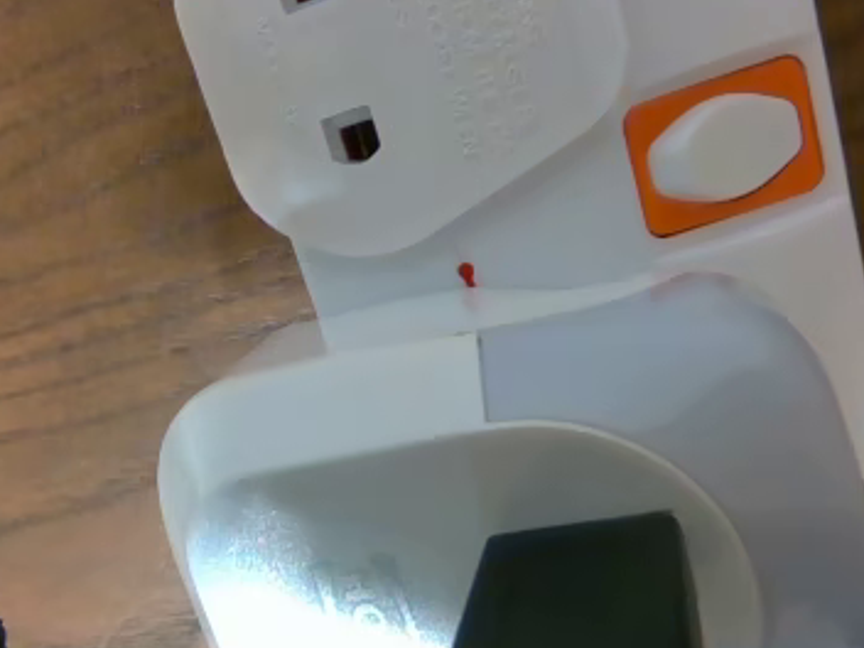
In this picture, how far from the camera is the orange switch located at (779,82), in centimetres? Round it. 9
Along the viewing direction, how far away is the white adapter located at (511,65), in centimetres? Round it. 9
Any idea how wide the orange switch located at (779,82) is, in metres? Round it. 0.02
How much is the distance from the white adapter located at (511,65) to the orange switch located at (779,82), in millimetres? 30
